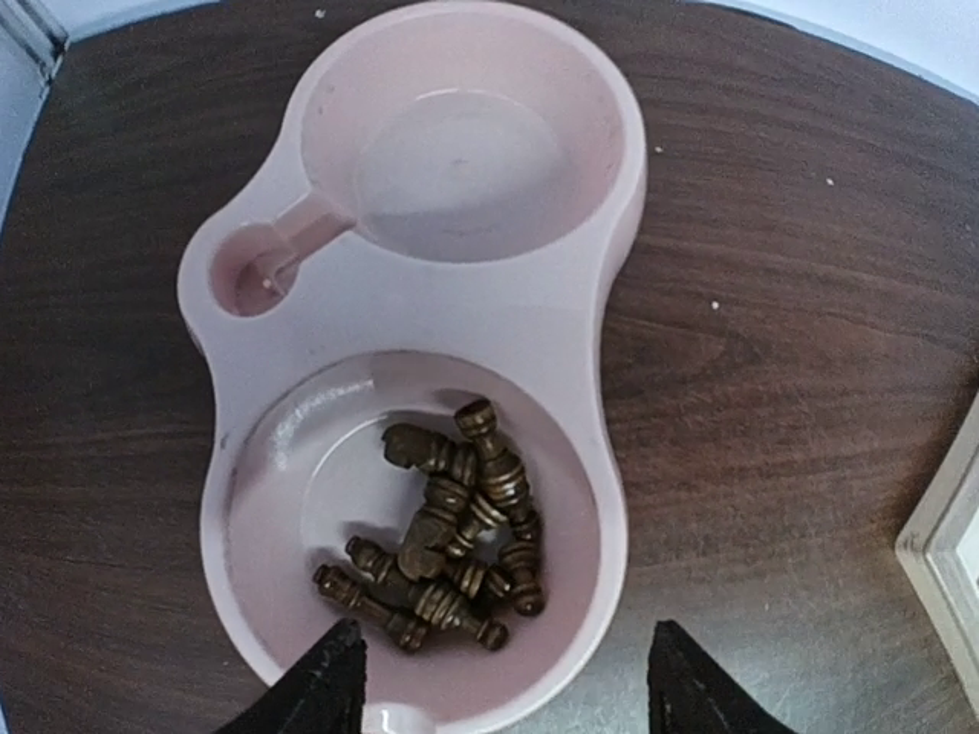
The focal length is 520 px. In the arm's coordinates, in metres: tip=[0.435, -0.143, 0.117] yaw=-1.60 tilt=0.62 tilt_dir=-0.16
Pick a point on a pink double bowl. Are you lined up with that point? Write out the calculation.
Pink double bowl: at (413, 236)
Going straight down, the gripper lands at: (486, 571)
Error right in the picture ≈ -0.031 m
Error up in the picture ≈ 0.130 m
Picture right, in the arm's axes = (cos(yaw), sin(yaw)) = (cos(-1.60), sin(-1.60)) = (-0.029, -1.000)
Picture up, in the arm's axes = (-sin(yaw), cos(yaw)) = (1.000, -0.029)
Move = error right * picture right + error up * picture up = -0.031 * (-0.029, -1.000) + 0.130 * (1.000, -0.029) = (0.131, 0.027) m
New position = tip + move = (0.435, -0.143) + (0.131, 0.027) = (0.566, -0.116) m
Length of the move = sqrt(0.131^2 + 0.027^2) = 0.134 m
Lined up (within 0.02 m)? 0.134 >= 0.02, so no
